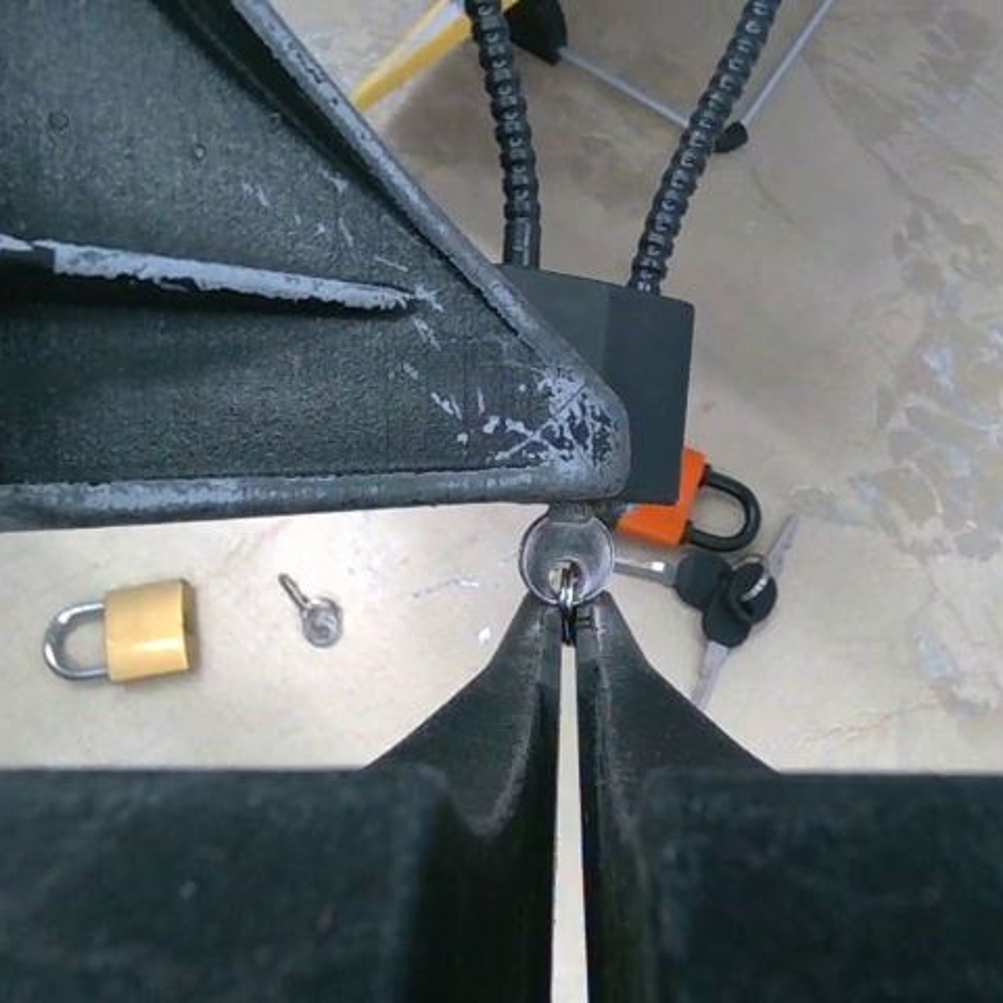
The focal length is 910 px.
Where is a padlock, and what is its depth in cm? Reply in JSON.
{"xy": [147, 611], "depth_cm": 35.0}
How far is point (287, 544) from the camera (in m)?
0.373
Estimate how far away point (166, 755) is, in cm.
35.1
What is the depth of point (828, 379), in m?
0.403
